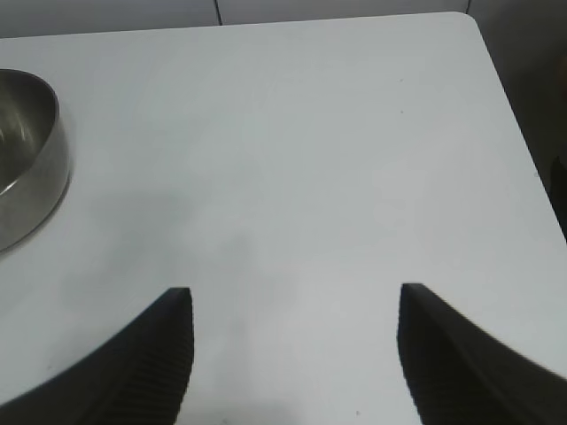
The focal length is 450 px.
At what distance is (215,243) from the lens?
412 mm

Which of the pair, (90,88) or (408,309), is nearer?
(408,309)

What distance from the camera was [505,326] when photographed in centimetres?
35.5

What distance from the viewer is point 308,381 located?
1.090ft

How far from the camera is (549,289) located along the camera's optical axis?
374 mm

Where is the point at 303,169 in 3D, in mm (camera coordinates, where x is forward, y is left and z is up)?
(469, -18, 34)

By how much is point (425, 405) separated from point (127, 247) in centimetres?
35.4

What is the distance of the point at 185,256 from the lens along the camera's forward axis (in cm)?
40.3

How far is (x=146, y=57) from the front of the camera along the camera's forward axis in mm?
608

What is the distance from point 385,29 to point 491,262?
373 millimetres

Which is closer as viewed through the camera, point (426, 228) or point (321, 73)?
point (426, 228)

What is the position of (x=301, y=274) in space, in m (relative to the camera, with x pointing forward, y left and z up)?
(0.390, -0.013, -0.061)

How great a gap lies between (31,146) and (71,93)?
0.112 metres

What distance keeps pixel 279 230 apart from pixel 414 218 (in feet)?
0.414

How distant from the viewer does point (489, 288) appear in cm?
37.7

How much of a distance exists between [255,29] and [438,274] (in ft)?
1.418

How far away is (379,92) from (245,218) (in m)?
0.238

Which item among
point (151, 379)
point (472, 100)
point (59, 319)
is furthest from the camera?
point (472, 100)

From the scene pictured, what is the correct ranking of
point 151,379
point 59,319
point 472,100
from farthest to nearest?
point 472,100
point 59,319
point 151,379

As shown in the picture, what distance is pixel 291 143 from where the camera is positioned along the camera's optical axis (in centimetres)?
49.5

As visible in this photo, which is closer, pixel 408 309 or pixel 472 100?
pixel 408 309

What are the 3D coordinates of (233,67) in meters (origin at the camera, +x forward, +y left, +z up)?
(0.587, 0.068, 0.174)

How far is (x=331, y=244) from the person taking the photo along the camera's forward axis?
409 mm
